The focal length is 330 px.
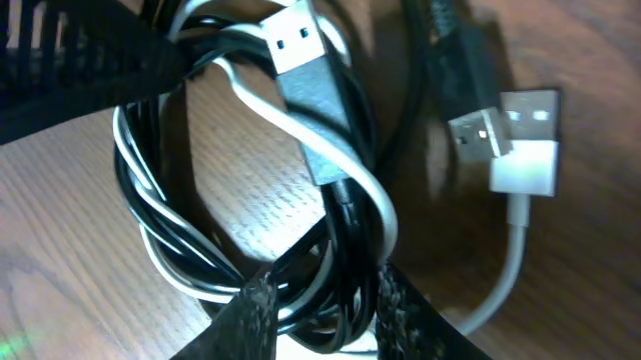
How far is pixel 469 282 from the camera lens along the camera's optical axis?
93 mm

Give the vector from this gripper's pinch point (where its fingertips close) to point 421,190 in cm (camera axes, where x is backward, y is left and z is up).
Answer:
(-0.1, -3.1, 3.1)

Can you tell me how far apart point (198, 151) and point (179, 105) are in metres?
0.021

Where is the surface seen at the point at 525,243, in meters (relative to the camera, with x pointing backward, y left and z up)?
(-0.087, -0.056, -0.017)

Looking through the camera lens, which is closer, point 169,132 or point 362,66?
point 362,66

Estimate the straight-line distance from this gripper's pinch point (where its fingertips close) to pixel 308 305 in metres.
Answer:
0.004

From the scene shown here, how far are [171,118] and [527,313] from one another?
0.456ft

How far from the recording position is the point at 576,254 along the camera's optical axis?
8.2 cm

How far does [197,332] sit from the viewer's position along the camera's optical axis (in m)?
0.137

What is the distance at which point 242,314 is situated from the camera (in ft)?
0.230

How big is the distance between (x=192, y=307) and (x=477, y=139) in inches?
4.94

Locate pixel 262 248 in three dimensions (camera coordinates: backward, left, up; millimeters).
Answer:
(-120, 20, -26)

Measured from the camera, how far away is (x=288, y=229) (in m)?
0.115

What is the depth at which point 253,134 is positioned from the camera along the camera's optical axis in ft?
0.385

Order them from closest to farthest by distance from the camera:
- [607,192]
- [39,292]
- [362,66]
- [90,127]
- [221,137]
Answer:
[607,192] → [362,66] → [221,137] → [90,127] → [39,292]

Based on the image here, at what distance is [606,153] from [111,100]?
5.45 inches

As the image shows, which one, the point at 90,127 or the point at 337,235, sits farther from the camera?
the point at 90,127

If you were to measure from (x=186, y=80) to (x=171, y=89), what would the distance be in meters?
0.012

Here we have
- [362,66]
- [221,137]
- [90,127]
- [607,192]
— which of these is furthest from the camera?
[90,127]

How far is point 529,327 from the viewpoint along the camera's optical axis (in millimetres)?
88

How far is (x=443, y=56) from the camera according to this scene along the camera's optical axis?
3.40 inches

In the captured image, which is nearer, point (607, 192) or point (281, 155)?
point (607, 192)

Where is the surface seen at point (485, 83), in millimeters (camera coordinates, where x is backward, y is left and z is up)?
(-82, -42, 24)

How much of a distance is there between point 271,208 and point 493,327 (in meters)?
0.078

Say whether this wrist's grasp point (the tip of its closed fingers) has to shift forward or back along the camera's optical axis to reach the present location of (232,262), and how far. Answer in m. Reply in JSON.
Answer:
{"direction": "forward", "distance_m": 0.031}

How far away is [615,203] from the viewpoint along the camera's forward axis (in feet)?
0.257

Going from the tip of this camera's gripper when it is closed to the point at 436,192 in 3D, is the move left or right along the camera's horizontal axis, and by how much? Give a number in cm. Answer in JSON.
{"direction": "right", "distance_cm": 3.5}
